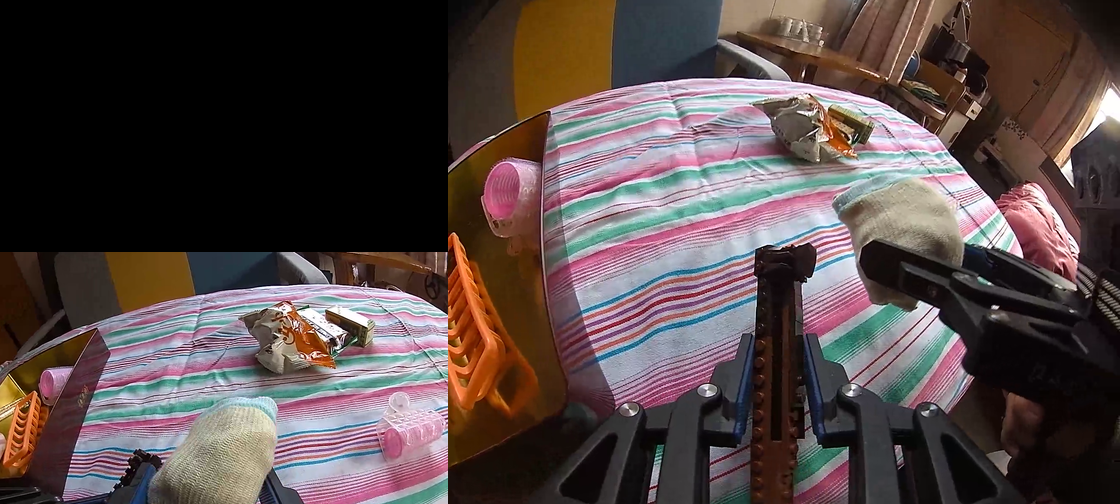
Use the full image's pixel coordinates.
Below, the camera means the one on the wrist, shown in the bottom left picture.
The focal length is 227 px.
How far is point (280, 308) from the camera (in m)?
0.23
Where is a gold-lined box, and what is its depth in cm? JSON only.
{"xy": [84, 385], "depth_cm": 27.4}
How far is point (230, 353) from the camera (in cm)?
28.6
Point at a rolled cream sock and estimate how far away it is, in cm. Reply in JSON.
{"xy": [220, 466], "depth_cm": 8.6}
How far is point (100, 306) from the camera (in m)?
1.00
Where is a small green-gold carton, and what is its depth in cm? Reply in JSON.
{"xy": [352, 324], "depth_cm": 23.7}
